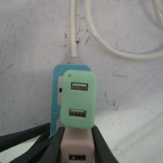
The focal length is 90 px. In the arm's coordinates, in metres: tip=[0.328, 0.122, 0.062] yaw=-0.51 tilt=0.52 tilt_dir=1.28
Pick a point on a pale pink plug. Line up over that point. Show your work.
Pale pink plug: pixel (77, 142)
Going straight down, the gripper lands at: (75, 131)
Gap right in the picture ≈ 0.005 m
Gap up in the picture ≈ 0.006 m (measured parallel to the ground, though from here the point appears below the landing spot)
Picture right, in the arm's axes = (cos(yaw), sin(yaw)) = (cos(-0.51), sin(-0.51)) = (0.873, -0.488)
Picture up, in the arm's axes = (-sin(yaw), cos(yaw)) = (0.488, 0.873)
Move = gap right × picture right + gap up × picture up = 0.005 × (0.873, -0.488) + 0.006 × (0.488, 0.873) = (0.007, 0.003) m
Target = tip + move = (0.328, 0.122) + (0.007, 0.003) = (0.335, 0.125) m
Distance to move = √(0.007² + 0.003²) = 0.008 m
Lined up already (within 0.02 m)? 0.008 < 0.02, so yes
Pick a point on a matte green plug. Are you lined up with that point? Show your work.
Matte green plug: pixel (78, 99)
Going straight down, the gripper lands at: (75, 131)
Gap right in the picture ≈ 0.006 m
Gap up in the picture ≈ 0.036 m
Picture right, in the arm's axes = (cos(yaw), sin(yaw)) = (cos(-0.51), sin(-0.51)) = (0.873, -0.488)
Picture up, in the arm's axes = (-sin(yaw), cos(yaw)) = (0.488, 0.873)
Move = gap right × picture right + gap up × picture up = 0.006 × (0.873, -0.488) + 0.036 × (0.488, 0.873) = (0.023, 0.028) m
Target = tip + move = (0.328, 0.122) + (0.023, 0.028) = (0.351, 0.150) m
Distance to move = √(0.023² + 0.028²) = 0.036 m
Lined up (within 0.02 m)? 0.036 ≥ 0.02, so no
